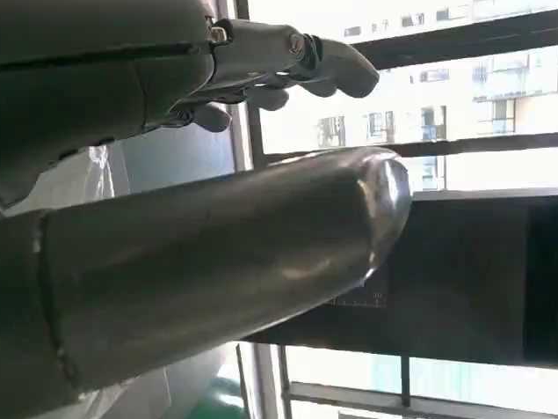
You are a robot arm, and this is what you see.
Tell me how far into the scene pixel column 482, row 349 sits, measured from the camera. 27.2 cm
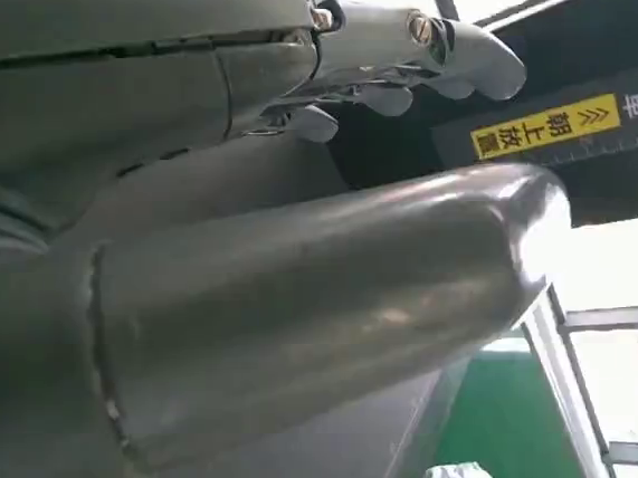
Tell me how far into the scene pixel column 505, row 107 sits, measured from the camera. 25.0 cm
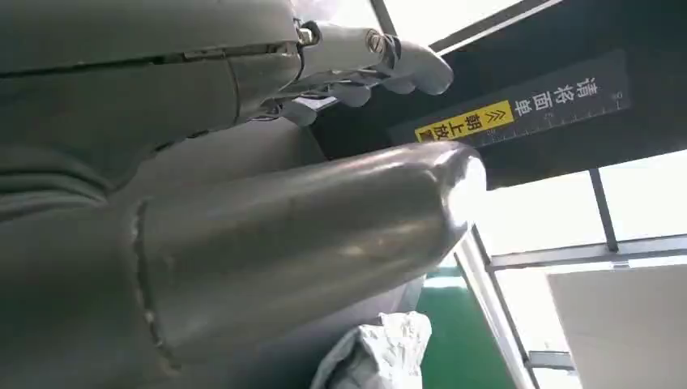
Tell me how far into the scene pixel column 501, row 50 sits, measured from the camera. 24.5 cm
